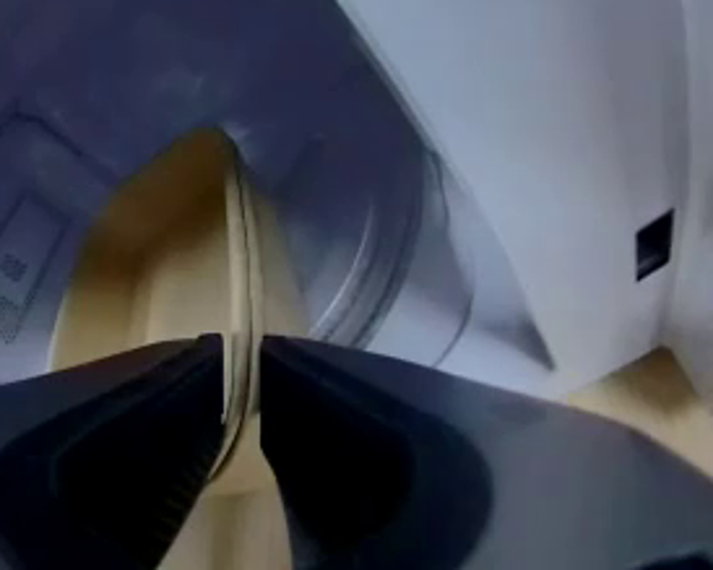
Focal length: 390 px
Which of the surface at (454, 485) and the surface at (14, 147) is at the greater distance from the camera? The surface at (14, 147)
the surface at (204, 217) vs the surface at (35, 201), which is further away The surface at (35, 201)
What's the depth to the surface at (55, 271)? 28.6 centimetres
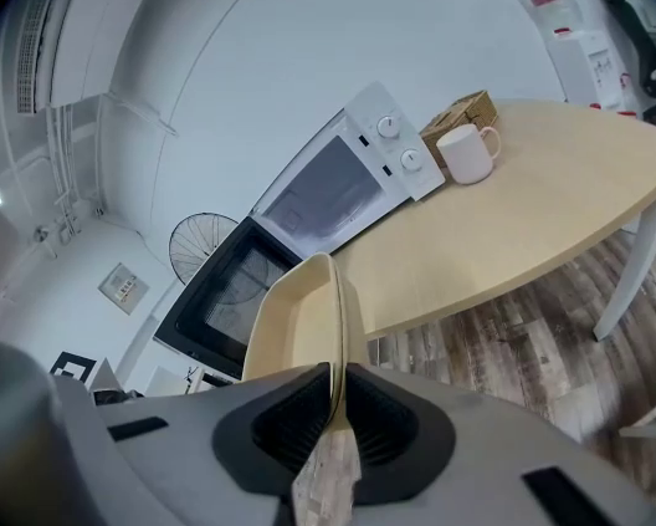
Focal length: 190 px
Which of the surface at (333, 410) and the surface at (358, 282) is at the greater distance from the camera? The surface at (358, 282)
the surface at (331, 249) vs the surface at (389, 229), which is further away The surface at (331, 249)
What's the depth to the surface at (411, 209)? 43.4 centimetres
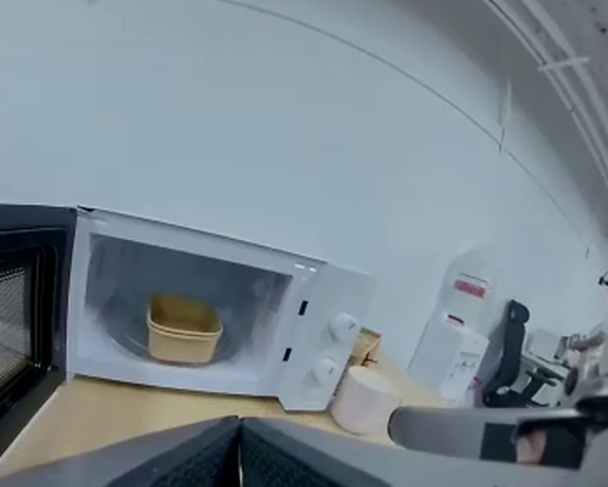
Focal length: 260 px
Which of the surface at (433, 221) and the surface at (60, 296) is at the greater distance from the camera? The surface at (433, 221)
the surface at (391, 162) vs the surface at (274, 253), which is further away The surface at (391, 162)
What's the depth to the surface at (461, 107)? 170.5 centimetres
